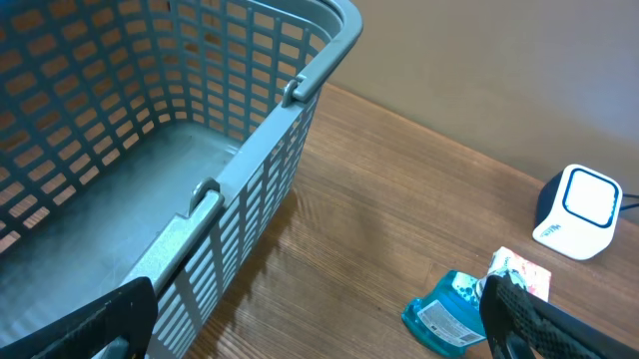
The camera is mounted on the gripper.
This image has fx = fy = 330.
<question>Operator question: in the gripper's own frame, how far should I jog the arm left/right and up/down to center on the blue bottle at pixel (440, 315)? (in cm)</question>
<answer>You'd move 13.0 centimetres right and 21.0 centimetres down.</answer>
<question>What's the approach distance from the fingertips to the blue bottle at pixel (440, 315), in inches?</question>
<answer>Approx. 6.9 inches.</answer>
